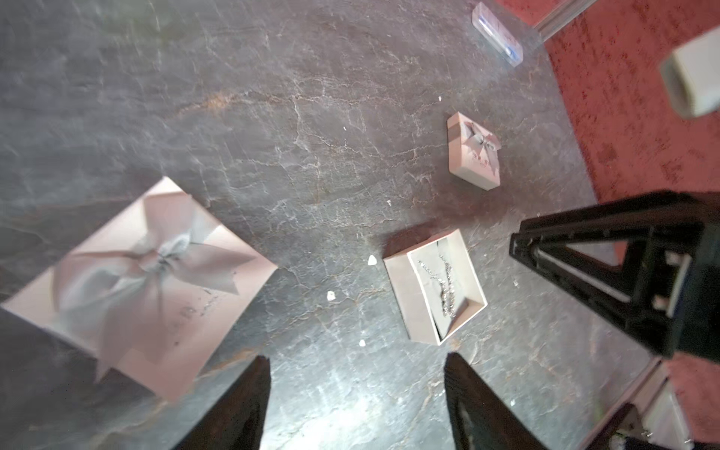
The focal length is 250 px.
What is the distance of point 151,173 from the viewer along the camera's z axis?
0.159 meters

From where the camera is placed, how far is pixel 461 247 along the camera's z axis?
23.8cm

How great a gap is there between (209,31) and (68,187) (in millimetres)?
145

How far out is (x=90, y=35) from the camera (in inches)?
6.31

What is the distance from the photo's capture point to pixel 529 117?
473 mm

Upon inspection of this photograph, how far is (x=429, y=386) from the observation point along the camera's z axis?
223 millimetres

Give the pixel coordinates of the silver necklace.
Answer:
(443, 284)

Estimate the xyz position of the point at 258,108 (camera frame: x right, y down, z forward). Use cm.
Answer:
(-8.0, -8.7, 20.6)

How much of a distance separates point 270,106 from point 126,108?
0.304ft

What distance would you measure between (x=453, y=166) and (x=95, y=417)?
1.125 feet

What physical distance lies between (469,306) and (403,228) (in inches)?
3.78

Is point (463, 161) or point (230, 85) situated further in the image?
point (463, 161)

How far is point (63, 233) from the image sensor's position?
5.24 inches

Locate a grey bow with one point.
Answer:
[140,284]

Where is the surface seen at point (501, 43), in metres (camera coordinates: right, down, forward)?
(0.264, -0.309, 0.464)

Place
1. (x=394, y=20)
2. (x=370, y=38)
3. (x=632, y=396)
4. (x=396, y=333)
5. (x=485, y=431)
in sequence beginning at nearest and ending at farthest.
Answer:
(x=485, y=431) → (x=396, y=333) → (x=370, y=38) → (x=394, y=20) → (x=632, y=396)

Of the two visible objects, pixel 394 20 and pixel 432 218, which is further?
pixel 394 20

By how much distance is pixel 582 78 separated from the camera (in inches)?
23.45

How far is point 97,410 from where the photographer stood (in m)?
0.124
